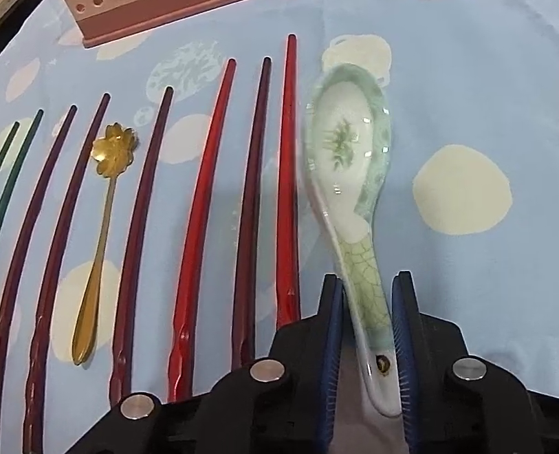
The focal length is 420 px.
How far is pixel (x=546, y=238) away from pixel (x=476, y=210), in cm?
2.6
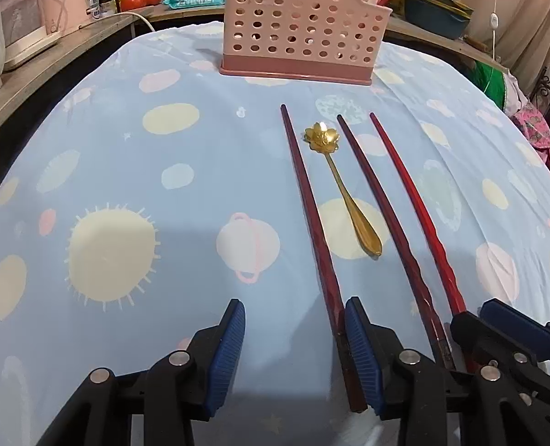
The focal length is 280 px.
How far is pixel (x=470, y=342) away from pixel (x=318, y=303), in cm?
8.4
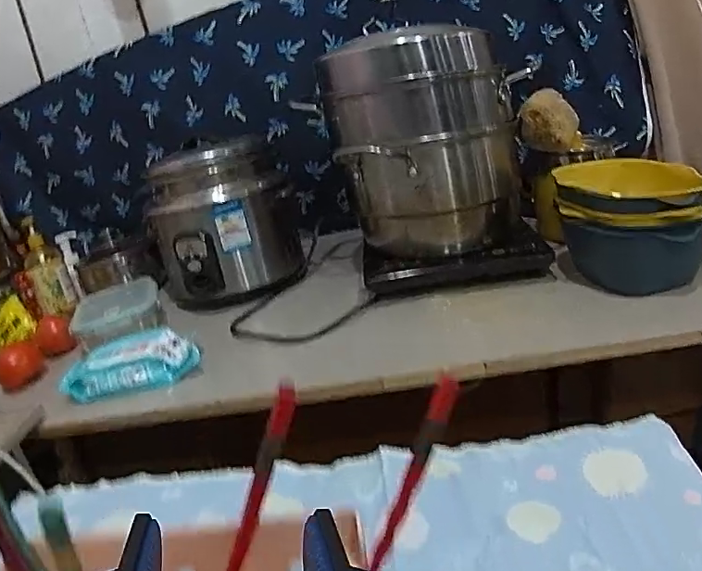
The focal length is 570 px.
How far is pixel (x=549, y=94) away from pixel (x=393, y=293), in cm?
43.4
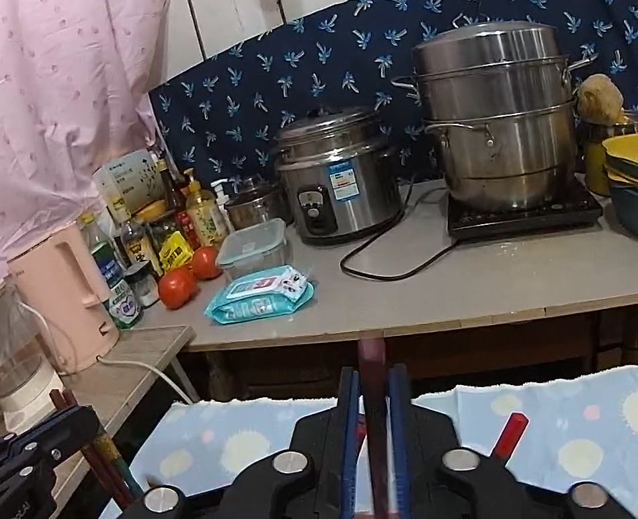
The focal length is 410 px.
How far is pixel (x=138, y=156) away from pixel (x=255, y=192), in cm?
41.8
